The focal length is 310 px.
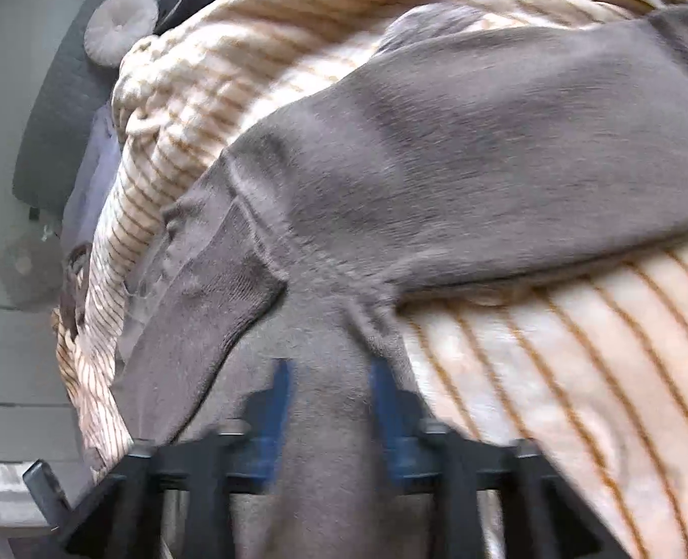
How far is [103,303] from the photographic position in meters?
0.357

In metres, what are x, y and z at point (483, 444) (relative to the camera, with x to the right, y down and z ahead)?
(0.040, 0.046, 0.073)

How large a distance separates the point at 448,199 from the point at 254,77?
20.9 cm

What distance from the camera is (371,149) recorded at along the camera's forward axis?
14.8 centimetres

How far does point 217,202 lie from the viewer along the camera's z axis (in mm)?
232

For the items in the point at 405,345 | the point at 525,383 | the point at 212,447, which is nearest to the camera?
the point at 212,447

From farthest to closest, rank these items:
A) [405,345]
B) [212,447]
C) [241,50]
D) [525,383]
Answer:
[241,50] > [405,345] > [525,383] > [212,447]

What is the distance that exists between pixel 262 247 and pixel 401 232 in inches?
3.72

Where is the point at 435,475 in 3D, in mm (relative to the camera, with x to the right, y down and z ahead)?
(24, 49, 65)

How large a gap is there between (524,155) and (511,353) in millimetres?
78

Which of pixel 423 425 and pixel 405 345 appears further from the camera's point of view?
pixel 405 345

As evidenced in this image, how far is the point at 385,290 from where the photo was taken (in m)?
0.129

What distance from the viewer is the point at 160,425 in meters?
0.257

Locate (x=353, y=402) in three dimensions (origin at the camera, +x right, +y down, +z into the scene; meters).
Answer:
(0.004, 0.054, 0.129)

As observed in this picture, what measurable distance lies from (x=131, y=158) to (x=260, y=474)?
34.4 cm

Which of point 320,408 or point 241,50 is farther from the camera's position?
point 241,50

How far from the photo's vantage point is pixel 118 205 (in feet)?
0.938

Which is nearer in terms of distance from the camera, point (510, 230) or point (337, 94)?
point (510, 230)

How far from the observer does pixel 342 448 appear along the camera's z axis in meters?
0.129

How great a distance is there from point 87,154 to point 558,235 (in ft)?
5.083

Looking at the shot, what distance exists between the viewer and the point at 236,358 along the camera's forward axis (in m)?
0.194

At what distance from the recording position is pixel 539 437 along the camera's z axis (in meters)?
0.088

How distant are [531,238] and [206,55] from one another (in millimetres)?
289
